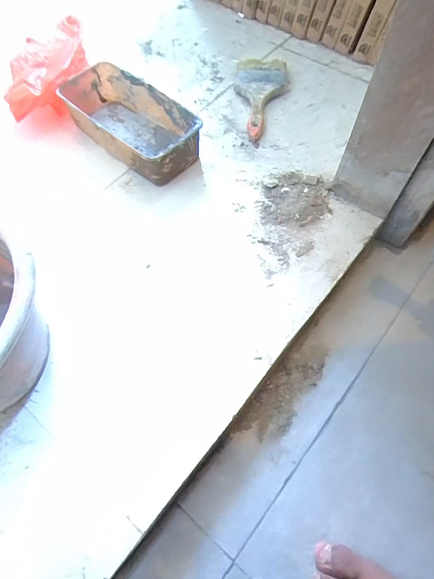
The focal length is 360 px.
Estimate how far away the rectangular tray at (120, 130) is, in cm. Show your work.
Edge pixels: (68, 80), (194, 163)
Actual span across the view ≈ 25.7 cm
Apparent span = √((194 − 68)² + (163 − 80)²) = 151 px
Distance = focal length × actual span ÷ apparent span = 360 × 25.7 ÷ 151 = 61.3 cm
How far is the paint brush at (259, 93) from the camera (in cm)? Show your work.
Edge pixels: (254, 58), (254, 143)
Actual span across the view ≈ 15.6 cm
Apparent span = 143 − 58 = 85 px
Distance = focal length × actual span ÷ apparent span = 360 × 15.6 ÷ 85 = 66.1 cm
